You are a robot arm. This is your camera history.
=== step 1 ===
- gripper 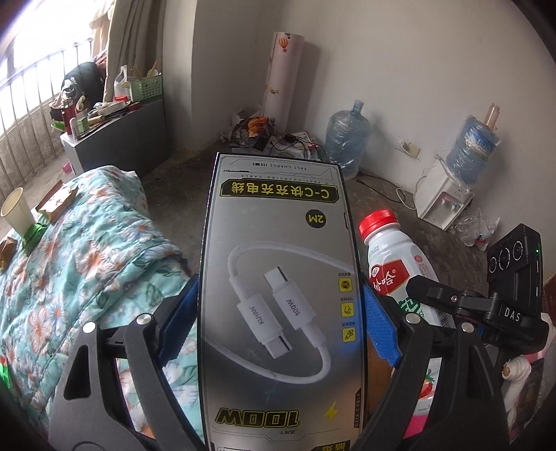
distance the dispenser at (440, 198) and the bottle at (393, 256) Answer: Approx. 127.8 centimeters.
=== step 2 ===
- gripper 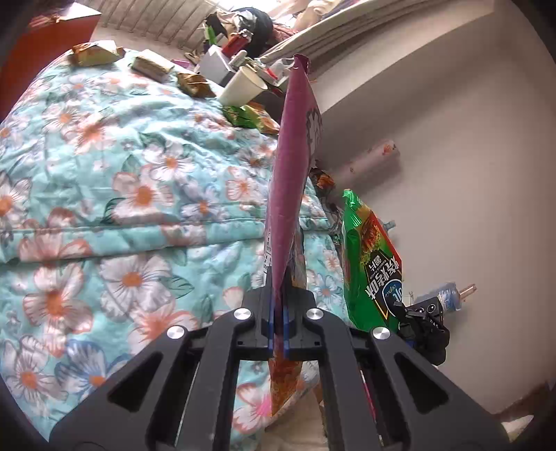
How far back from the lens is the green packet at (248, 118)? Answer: Approx. 40.7 centimeters.
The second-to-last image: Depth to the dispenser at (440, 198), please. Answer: Approx. 103.9 centimeters.
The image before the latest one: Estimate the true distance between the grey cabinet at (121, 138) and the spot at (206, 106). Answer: Approx. 56.6 centimeters.
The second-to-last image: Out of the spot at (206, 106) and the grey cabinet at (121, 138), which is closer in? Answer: The grey cabinet at (121, 138).
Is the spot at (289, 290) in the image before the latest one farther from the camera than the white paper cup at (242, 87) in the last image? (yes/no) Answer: No.
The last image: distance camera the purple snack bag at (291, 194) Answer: Approx. 8.4 centimeters.
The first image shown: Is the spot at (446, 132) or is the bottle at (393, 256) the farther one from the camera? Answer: The spot at (446, 132).
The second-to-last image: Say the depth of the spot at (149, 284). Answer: Approx. 21.8 centimeters.
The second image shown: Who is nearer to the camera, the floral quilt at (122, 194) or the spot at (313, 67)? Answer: The floral quilt at (122, 194).
